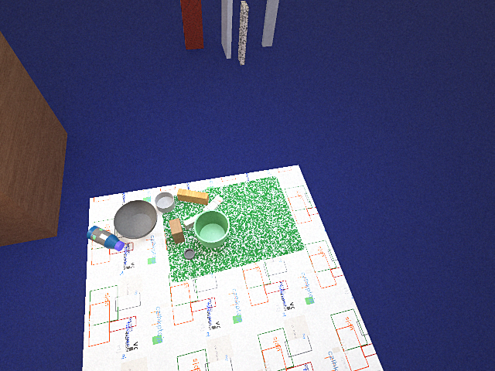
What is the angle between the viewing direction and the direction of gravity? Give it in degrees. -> 33°
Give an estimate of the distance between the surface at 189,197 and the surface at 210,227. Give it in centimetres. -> 13 cm
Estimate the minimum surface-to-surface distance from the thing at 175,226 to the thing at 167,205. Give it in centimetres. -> 7 cm
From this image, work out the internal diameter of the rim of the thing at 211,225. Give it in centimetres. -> 10 cm
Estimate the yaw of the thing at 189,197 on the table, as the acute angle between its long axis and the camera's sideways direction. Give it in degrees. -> 8°
